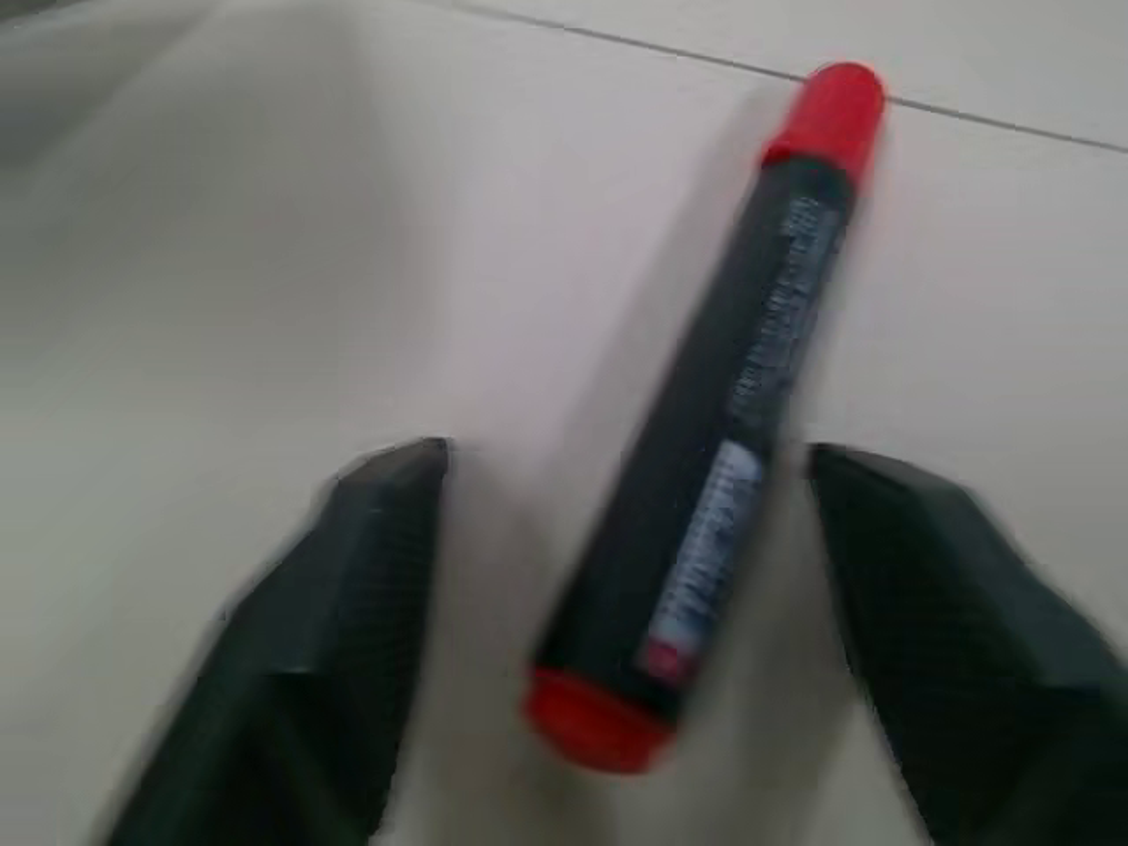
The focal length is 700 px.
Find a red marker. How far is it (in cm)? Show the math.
Pixel: (732, 425)
Opposite edges: (662, 389), (778, 441)
Span in the image = sqrt((778 - 662)^2 + (441 - 389)^2) = 127 px
Real span ≈ 1.7 cm
Depth = focal length * real span / span in the image = 700 * 1.7 / 127 = 9.4 cm
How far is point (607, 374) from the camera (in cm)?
11.0
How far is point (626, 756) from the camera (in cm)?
7.5
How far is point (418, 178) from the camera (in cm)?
13.3
